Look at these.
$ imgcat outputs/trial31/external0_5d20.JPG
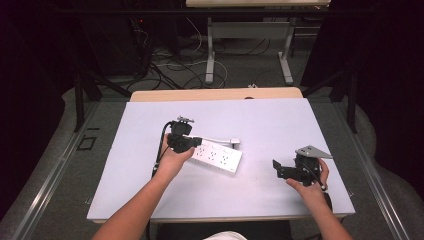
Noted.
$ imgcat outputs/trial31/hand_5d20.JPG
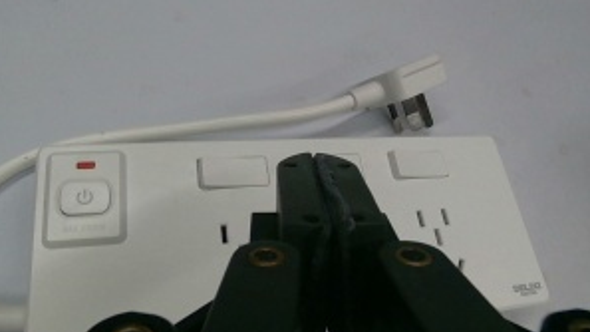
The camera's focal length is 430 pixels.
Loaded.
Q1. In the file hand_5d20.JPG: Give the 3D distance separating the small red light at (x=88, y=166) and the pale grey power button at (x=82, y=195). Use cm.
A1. 1.3

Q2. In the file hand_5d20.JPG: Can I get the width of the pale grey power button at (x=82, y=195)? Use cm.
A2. 1.2

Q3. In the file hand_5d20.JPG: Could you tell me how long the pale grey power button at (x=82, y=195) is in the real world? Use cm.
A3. 1.8

